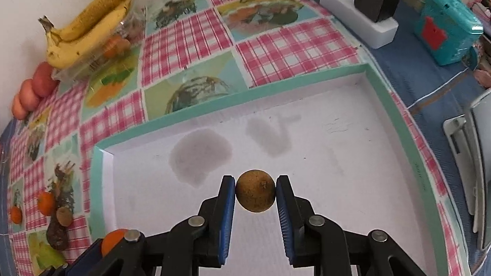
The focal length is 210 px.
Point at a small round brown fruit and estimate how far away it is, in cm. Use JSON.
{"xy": [255, 195], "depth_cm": 12.1}
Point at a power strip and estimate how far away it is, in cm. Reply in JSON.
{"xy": [352, 14], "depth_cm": 21.6}
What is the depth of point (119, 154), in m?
0.20
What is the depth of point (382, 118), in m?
0.17
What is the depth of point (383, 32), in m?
0.20
